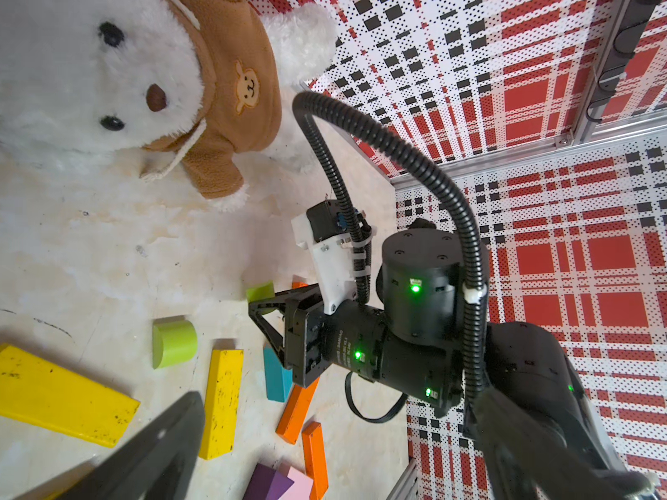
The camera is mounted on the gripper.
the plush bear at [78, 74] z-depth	0.153 metres
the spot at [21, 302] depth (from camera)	0.180 metres
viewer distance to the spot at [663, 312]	0.543 metres
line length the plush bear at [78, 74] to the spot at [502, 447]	0.245 metres
